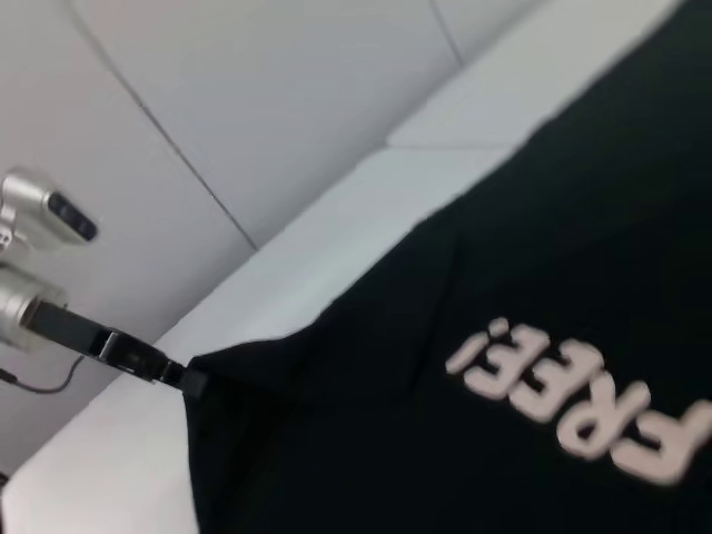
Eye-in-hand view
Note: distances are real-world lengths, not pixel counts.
distance from the spot at pixel [597, 45] to the spot at pixel [248, 323]?
19.1 in
Which of the two, the spot at pixel [100, 450] or the spot at pixel [692, 298], is further from the camera?
The spot at pixel [100, 450]
Depth ordering question: the spot at pixel [597, 45] in front of the spot at pixel [338, 454] relative to the camera? Answer yes or no.
No
How far is it from the spot at pixel [100, 450] over to the spot at pixel [67, 356]?
8.4 in
How far off is the spot at pixel [67, 356] from whoever took this picture?
31.8 in
